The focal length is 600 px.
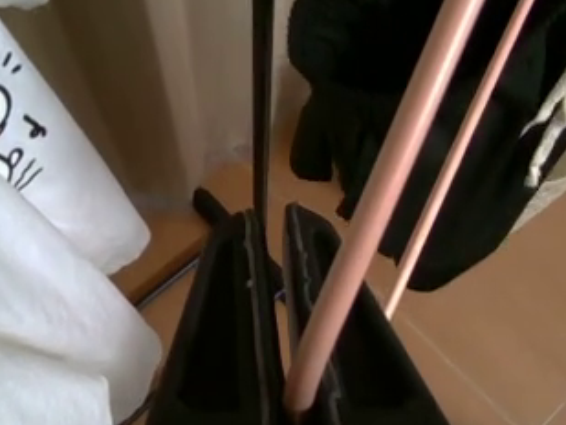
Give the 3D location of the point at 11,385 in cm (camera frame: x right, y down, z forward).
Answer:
(-14.6, 9.3, 30.4)

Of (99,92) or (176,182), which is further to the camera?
(176,182)

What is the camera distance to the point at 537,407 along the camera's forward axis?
3.778 ft

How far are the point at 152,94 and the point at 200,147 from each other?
9.47 inches

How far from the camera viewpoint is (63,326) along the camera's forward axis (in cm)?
45.7

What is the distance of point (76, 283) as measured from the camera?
0.494m

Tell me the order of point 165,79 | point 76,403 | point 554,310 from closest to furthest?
point 76,403
point 165,79
point 554,310

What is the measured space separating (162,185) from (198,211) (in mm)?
128

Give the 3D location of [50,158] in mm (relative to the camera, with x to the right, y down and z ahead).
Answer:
(-230, -54, 574)

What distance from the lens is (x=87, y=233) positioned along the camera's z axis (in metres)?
0.705

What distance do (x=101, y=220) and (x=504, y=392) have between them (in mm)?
853

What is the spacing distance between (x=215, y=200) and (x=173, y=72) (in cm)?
38.5

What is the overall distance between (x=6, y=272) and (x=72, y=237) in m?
0.326

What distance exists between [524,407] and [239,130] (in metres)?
0.773

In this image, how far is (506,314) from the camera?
1.239 m

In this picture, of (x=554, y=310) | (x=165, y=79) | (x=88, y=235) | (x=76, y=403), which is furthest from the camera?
(x=554, y=310)

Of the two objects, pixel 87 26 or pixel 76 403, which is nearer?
pixel 76 403

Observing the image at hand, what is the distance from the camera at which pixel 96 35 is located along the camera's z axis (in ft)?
2.532

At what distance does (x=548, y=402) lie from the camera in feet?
3.794

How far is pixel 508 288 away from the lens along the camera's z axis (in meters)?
1.265

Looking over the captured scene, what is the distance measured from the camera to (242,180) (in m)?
1.304

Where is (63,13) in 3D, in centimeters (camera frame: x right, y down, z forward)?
(-26.5, -23.8, 71.1)
